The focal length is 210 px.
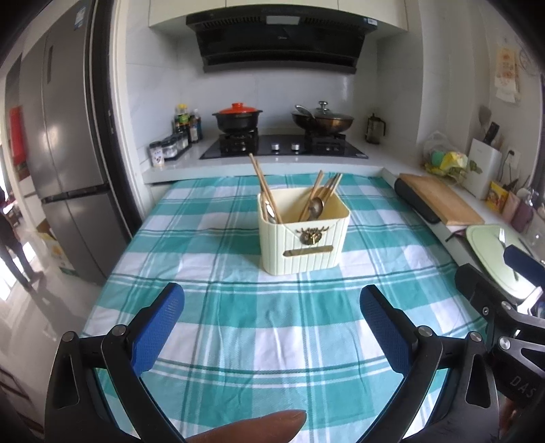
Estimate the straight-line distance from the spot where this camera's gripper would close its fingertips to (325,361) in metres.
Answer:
0.227

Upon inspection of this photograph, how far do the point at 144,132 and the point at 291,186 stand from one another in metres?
0.687

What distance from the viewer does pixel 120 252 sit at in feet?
3.093

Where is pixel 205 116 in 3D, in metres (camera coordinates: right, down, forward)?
(-0.406, -0.678, 1.139)

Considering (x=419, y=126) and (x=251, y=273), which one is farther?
(x=419, y=126)

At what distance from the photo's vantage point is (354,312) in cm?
32.8

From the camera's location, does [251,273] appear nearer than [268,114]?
Yes

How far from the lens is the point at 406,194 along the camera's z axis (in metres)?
0.606

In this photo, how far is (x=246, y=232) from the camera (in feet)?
1.703

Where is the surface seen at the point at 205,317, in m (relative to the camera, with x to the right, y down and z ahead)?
(-0.113, 0.158, 0.327)

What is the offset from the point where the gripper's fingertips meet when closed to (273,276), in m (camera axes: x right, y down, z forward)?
(0.006, 0.065, 0.273)

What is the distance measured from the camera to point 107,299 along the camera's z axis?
0.330 meters

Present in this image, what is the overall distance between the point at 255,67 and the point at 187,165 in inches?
27.25

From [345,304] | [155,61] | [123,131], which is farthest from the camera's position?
[155,61]

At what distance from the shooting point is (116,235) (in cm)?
87.3

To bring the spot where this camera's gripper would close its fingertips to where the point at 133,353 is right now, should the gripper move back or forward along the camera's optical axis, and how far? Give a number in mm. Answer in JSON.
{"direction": "back", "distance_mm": 73}

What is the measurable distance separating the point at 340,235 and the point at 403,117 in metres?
0.935

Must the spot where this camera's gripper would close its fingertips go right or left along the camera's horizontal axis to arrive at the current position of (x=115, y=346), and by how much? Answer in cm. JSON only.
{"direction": "left", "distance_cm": 6.0}

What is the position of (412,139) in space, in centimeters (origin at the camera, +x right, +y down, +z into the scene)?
(69.3, -41.8, 79.5)

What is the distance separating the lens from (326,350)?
27.6cm

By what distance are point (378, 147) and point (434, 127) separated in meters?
0.381

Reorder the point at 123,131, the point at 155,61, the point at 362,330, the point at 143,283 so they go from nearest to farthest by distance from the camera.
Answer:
the point at 362,330 → the point at 143,283 → the point at 123,131 → the point at 155,61

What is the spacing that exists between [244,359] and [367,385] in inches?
7.48

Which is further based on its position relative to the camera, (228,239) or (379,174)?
(379,174)

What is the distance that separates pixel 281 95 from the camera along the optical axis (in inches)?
42.86

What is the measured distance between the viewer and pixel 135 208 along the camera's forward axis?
78.1 cm

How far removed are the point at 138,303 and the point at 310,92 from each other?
1.310 m
